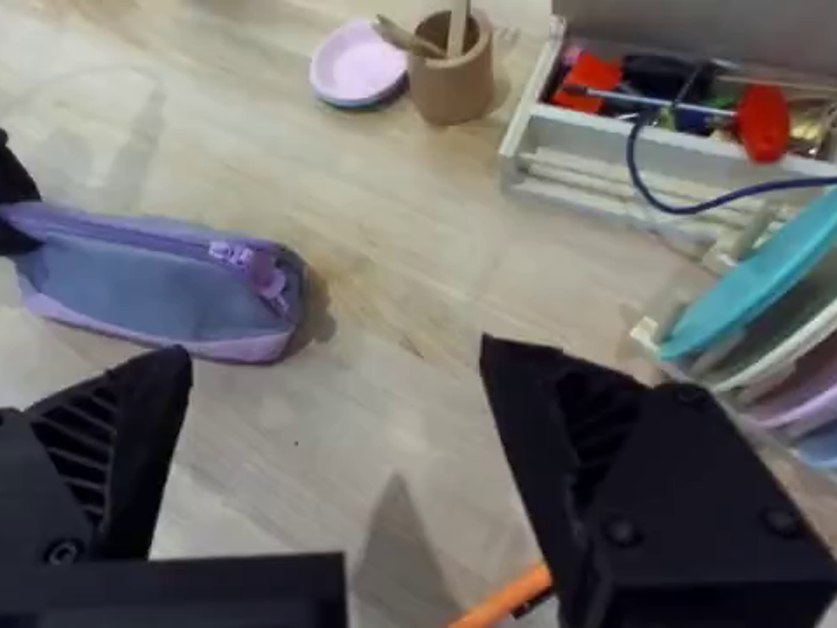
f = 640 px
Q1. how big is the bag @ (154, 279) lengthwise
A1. 183 mm.

